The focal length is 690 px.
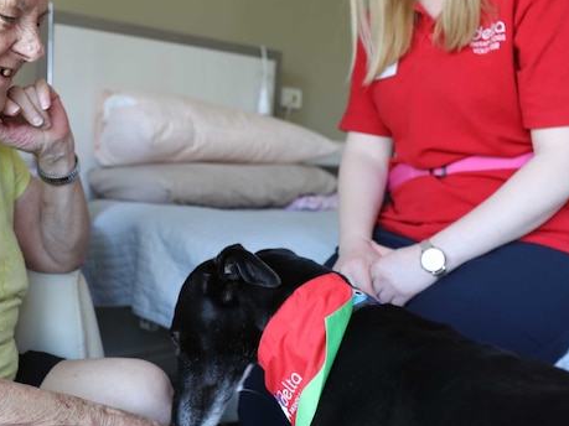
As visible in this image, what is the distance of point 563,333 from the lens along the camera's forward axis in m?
1.16

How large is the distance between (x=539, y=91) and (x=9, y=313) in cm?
95

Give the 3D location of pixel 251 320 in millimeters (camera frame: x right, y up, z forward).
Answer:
(-55, -171, 1122)

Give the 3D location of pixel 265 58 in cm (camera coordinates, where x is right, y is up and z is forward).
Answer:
(-9, 73, 327)

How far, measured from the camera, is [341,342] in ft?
3.23

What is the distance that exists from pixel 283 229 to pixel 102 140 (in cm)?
88

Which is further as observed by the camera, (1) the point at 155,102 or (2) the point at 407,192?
(1) the point at 155,102

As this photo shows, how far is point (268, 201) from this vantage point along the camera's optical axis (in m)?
2.42

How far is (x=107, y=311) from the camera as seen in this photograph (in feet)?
8.35

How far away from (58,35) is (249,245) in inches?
45.4

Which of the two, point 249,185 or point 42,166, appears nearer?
point 42,166

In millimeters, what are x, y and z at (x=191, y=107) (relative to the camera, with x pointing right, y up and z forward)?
(-332, 377, 2434)

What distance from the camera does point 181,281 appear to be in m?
1.81

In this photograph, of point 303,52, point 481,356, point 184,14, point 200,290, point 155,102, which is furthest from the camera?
point 303,52

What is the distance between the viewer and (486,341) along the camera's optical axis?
112 centimetres

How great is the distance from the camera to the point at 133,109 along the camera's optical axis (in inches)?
90.2

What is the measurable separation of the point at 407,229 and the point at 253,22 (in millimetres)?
2215

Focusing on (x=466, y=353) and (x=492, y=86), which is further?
(x=492, y=86)

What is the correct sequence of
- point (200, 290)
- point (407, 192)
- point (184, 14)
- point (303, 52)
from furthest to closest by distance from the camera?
point (303, 52), point (184, 14), point (407, 192), point (200, 290)

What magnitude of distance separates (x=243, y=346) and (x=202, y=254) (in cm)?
64

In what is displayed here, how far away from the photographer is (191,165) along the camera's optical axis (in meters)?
2.35

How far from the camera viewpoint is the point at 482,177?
1313 millimetres

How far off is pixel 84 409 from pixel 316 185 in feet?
5.79
